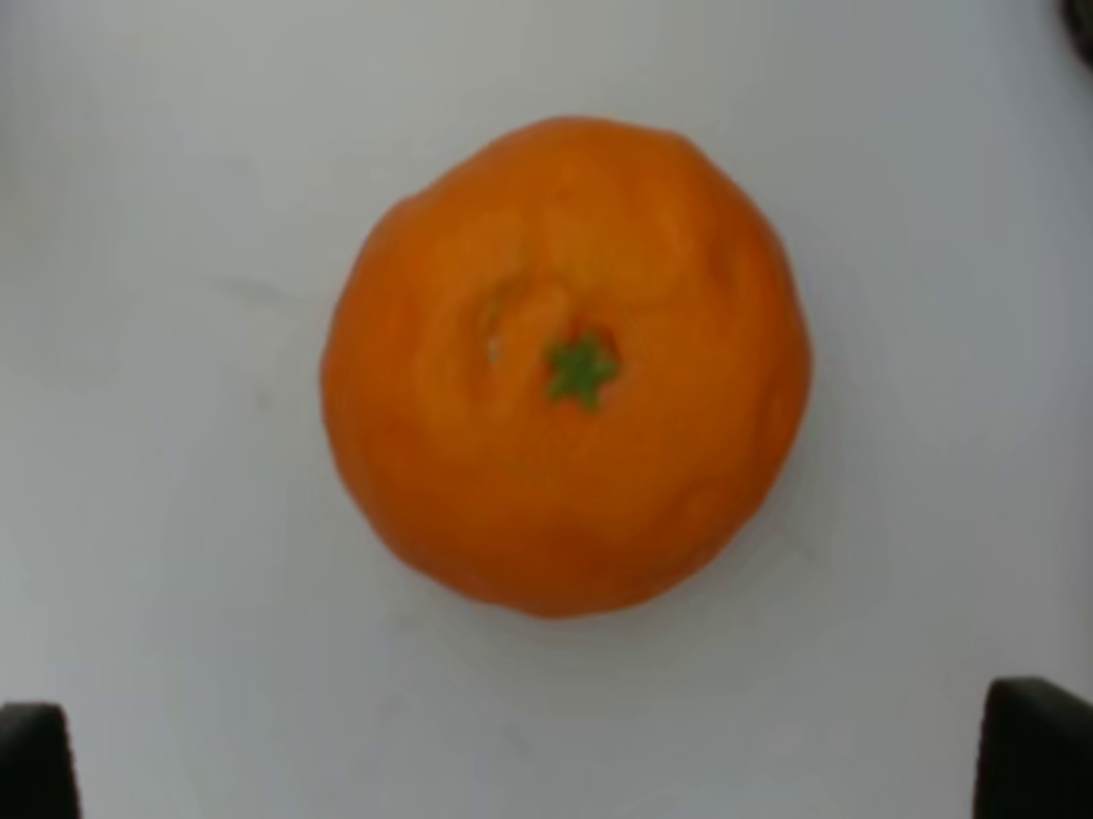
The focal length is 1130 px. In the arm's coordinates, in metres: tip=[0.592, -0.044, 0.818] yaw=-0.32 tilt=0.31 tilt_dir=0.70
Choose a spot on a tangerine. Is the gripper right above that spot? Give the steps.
Tangerine: pixel (567, 365)
Spot straight below the gripper: (454, 612)
Error right in the image ≈ 0.013 m
Error up in the image ≈ 0.039 m
Image right, in the arm's axes = (cos(yaw), sin(yaw)) = (cos(-0.32), sin(-0.32)) = (0.949, -0.315)
Image up, in the arm's axes = (-sin(yaw), cos(yaw)) = (0.315, 0.949)
Move = error right · image right + error up · image up = 0.013 · (0.949, -0.315) + 0.039 · (0.315, 0.949) = (0.025, 0.033) m
Goal = tip + move = (0.592, -0.044) + (0.025, 0.033) = (0.617, -0.011) m
Length of the move = √(0.025² + 0.033²) = 0.041 m
Lined up (within 0.02 m)? 0.041 ≥ 0.02, so no
